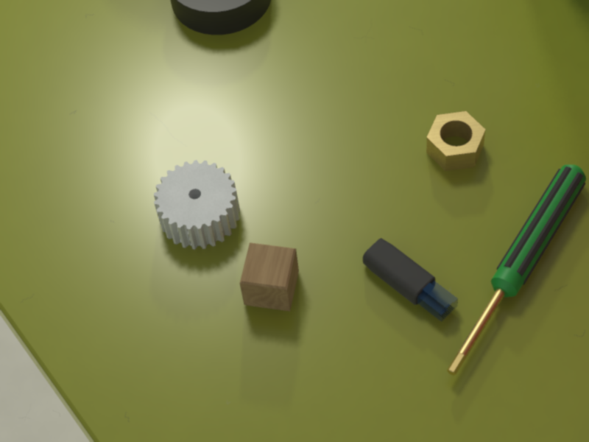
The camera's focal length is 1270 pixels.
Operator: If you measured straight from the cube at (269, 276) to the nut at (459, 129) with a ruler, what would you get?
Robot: 13.3 centimetres.
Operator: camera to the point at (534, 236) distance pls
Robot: 59.9 centimetres.
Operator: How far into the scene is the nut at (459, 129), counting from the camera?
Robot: 64.5 centimetres.
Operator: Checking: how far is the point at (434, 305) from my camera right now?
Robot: 58.8 centimetres.
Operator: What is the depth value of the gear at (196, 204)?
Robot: 61.6 centimetres.
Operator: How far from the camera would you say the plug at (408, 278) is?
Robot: 59.4 centimetres.
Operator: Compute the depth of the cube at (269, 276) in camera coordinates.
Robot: 58.7 centimetres.
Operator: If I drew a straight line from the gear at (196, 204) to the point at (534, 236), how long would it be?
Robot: 16.3 centimetres.
